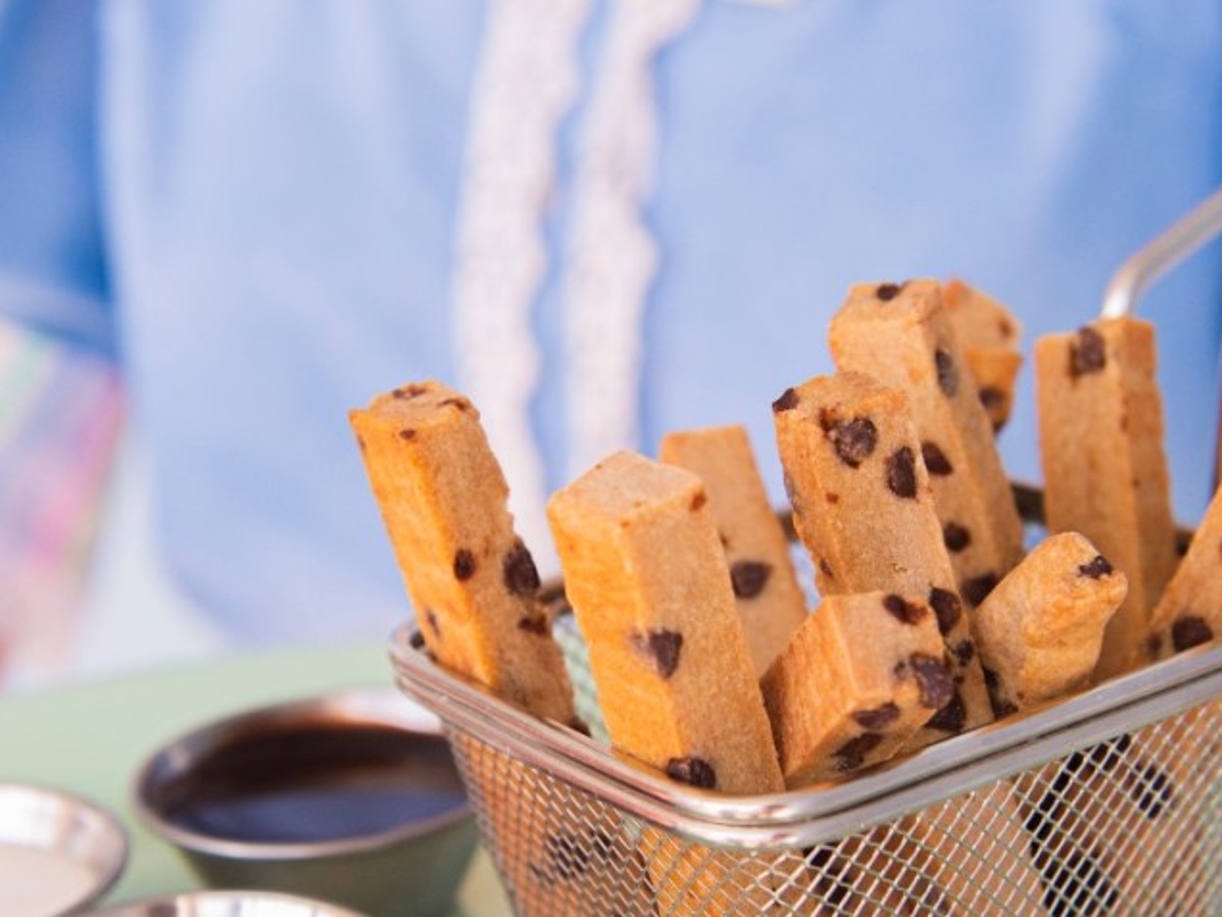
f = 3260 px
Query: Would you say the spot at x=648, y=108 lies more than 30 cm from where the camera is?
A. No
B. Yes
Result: B
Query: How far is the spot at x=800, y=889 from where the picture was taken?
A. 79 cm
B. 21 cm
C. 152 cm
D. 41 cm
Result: D
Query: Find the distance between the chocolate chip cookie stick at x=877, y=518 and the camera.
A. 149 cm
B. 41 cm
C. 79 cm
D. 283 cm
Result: B
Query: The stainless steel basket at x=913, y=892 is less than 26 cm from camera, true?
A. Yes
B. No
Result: B
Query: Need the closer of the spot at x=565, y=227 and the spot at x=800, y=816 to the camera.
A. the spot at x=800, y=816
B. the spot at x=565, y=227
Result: A
